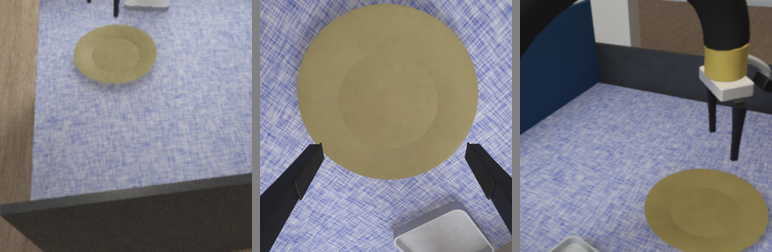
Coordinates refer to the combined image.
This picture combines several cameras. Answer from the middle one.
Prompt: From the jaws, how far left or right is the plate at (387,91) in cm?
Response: 1.0 centimetres to the left, roughly.

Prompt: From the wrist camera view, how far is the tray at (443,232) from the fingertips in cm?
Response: I estimate 36.8 centimetres.

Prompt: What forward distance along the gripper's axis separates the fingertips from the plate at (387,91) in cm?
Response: About 17.6 centimetres, forward only.

